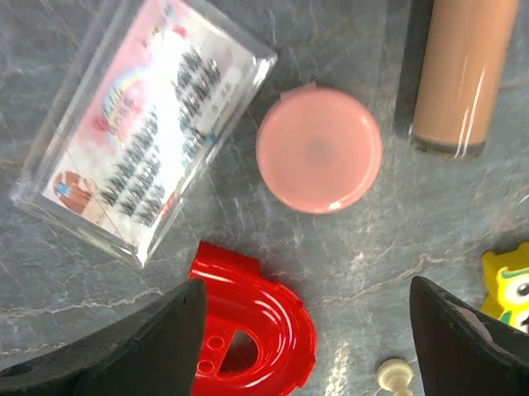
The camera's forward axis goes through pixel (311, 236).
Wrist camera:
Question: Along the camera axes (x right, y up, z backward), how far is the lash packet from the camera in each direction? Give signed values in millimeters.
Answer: (-59, 70, -176)

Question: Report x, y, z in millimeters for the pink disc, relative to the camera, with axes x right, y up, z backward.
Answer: (4, 40, -179)

